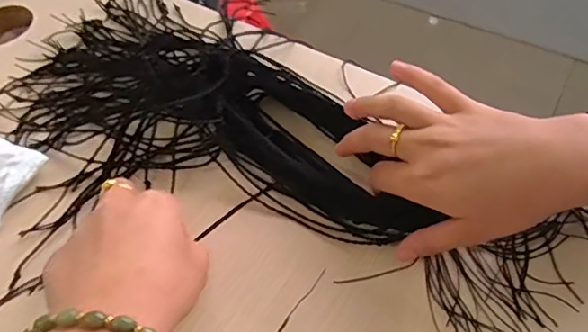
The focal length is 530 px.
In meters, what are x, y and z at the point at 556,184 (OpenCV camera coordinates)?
(0.146, 0.010, 0.269)

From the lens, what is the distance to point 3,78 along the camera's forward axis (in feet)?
1.736

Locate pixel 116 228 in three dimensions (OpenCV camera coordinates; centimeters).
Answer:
(-9.3, 3.5, 31.4)

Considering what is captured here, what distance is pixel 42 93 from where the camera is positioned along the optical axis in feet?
1.672

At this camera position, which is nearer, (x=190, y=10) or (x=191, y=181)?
(x=191, y=181)

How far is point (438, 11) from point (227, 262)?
6.200 feet

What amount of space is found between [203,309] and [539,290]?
0.227 meters

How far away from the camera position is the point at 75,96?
501 mm

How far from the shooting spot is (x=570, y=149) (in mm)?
264

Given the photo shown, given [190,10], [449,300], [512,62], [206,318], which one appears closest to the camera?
[449,300]

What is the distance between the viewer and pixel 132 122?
0.460 metres

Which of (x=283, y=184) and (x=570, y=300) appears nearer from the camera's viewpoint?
(x=570, y=300)

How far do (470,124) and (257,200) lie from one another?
17.1 centimetres

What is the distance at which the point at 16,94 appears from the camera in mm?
513

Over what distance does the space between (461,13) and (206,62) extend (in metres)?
1.821

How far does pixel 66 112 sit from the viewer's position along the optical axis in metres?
0.493

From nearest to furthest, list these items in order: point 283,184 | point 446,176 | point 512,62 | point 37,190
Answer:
point 446,176 < point 283,184 < point 37,190 < point 512,62

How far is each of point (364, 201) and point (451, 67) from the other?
1.382m

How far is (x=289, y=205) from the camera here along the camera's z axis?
39.7 cm

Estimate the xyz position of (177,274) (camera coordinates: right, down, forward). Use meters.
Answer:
(-0.060, 0.060, 0.302)

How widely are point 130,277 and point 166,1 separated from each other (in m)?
0.347

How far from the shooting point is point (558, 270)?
0.327 metres
